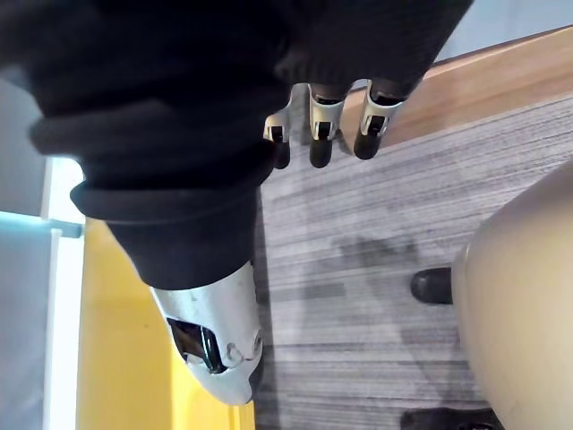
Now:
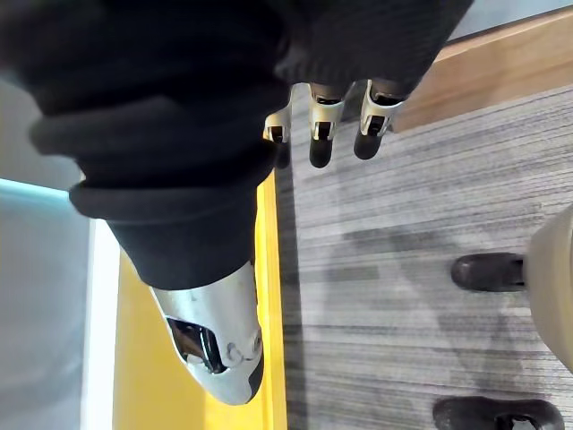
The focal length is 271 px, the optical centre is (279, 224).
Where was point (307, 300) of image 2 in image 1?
[278, 320]
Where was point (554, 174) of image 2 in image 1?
[497, 193]
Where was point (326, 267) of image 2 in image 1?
[296, 285]
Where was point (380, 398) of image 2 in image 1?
[350, 415]
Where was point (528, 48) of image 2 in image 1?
[464, 82]
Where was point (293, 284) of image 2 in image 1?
[264, 304]
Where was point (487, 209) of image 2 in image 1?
[440, 226]
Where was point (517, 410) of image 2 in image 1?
[478, 419]
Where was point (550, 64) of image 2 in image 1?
[486, 95]
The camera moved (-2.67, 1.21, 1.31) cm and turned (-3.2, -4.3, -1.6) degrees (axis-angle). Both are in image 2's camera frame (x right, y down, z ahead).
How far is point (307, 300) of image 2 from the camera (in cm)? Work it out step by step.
In image 1: (278, 320)
Lens distortion: small
With the camera's turn undone = (278, 320) rotated by (3.2, 4.3, 1.6) degrees = (296, 304)
Parallax in x = 296 - 307 = -11 px
Pixels from centre = 296 - 279 = 17 px
Depth = (focal length * move right - pixels from centre * move ahead) / parallax = (271 * (-2.67) - 17 * 1.31) / (-11) = (-723.57 - 22.27) / (-11) = -745.84 / (-11) = 67.8 cm
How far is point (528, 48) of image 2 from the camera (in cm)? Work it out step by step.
In image 1: (464, 82)
Lens distortion: too large to triangulate
Depth: about 38.3 cm
